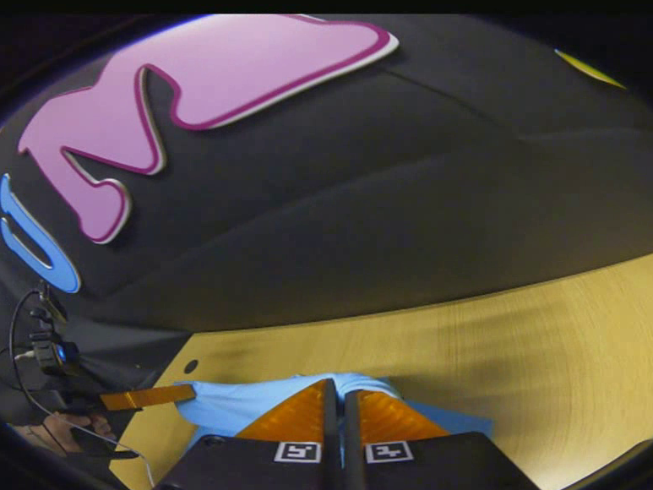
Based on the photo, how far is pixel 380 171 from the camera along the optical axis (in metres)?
0.187

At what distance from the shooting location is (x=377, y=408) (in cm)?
9.7

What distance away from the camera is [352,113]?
0.158m

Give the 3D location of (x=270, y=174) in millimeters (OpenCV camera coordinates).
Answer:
(-44, -63, 203)

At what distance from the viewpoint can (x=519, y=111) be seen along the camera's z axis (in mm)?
125

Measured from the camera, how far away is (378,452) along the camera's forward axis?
2.35 inches

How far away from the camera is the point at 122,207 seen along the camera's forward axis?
23.6 cm

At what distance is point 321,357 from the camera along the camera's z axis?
386 millimetres

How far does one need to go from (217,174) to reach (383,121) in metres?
0.137

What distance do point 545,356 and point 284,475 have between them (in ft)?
0.959

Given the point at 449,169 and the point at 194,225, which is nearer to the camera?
the point at 449,169

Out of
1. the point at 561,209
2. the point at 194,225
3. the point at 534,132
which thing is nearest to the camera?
the point at 534,132

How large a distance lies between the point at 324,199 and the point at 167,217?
16.8 centimetres

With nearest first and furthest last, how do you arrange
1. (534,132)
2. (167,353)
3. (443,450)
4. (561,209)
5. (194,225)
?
(443,450)
(534,132)
(561,209)
(194,225)
(167,353)

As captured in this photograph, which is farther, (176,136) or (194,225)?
(194,225)

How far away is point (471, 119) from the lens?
14.1cm

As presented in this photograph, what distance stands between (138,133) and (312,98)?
0.148 m

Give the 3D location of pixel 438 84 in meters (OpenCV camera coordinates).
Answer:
(0.067, -0.116, 0.129)

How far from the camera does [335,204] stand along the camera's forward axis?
21.7cm

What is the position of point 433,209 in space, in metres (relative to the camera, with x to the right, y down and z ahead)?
(0.086, -0.034, 0.205)

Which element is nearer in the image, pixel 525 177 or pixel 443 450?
pixel 443 450

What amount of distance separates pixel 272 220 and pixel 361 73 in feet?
0.516

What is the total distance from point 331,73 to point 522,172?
0.510ft
